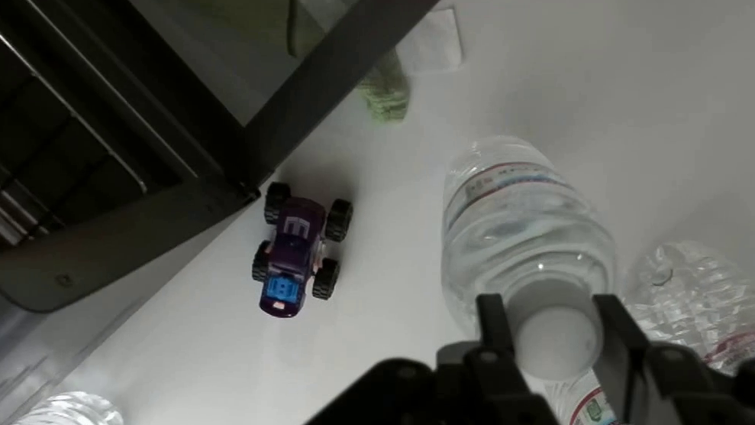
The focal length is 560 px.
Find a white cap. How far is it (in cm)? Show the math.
Position in the image: (554, 322)
Edge pixels: (545, 279), (565, 379)
Size in pixels = √((565 − 545)² + (379 − 279)²) = 102 px
Actual size ≈ 2.9 cm
Distance from the camera = focal length × actual size / size in pixels = 560 × 2.9 / 102 = 15.9 cm
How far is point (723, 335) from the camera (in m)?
0.341
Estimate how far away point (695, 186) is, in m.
0.388
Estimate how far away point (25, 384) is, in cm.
29.0
